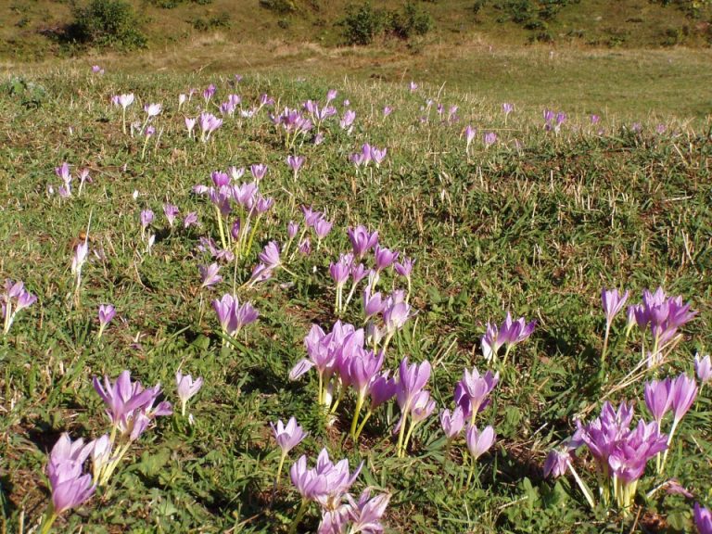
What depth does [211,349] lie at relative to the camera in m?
2.28

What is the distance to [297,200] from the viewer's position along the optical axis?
3971mm

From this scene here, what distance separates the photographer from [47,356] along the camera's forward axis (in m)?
2.06

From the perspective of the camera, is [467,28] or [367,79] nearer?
[367,79]

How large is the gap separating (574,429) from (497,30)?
32253 millimetres

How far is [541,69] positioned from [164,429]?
690 inches

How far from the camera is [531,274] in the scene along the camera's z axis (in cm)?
303

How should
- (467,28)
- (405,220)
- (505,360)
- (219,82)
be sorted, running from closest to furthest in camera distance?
(505,360), (405,220), (219,82), (467,28)

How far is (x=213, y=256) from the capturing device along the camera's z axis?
3.04m

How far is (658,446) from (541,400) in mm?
722

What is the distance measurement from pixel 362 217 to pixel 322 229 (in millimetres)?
702

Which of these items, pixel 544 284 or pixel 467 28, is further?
pixel 467 28

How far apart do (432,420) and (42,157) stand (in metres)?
3.71

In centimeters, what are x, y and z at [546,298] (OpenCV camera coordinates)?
(86, 15, 277)

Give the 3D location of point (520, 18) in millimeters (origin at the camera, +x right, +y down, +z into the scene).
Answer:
(8501, -12859, 31500)

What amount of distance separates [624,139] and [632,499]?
328 centimetres

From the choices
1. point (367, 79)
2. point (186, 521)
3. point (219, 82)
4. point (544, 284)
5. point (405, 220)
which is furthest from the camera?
point (367, 79)

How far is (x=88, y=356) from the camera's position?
213 centimetres

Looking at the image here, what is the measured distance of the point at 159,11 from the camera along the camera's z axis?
34969 millimetres

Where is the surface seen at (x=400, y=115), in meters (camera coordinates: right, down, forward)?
(0.52, -1.80, 7.25)

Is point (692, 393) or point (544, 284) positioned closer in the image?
point (692, 393)

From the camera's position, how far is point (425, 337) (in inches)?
98.3

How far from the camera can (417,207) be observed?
3.66m
